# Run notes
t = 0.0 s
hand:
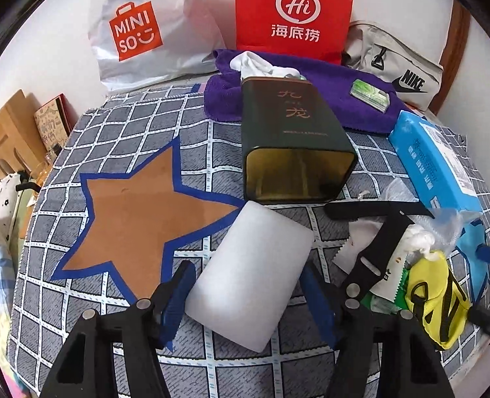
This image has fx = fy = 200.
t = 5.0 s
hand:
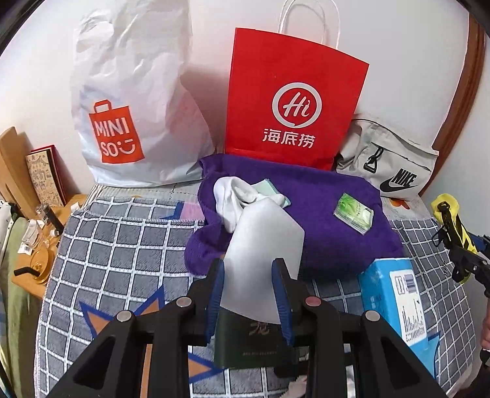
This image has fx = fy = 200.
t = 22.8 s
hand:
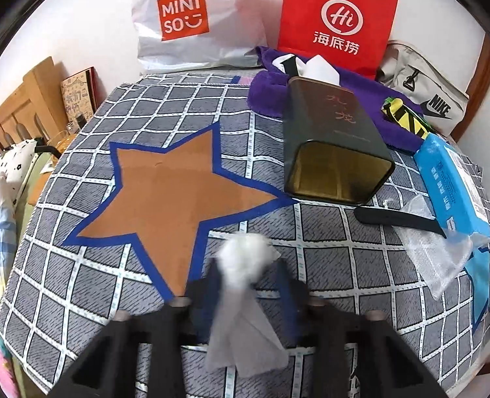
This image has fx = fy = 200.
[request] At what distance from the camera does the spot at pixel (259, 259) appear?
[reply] 0.119m
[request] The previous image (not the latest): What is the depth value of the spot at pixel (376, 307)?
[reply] 0.198m
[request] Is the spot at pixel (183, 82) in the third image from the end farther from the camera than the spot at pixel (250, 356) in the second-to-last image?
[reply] Yes
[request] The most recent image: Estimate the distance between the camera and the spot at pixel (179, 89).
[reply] 0.263m
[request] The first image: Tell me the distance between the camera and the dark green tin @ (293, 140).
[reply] 0.119m
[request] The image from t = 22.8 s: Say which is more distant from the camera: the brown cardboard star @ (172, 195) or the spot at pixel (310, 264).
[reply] The brown cardboard star @ (172, 195)
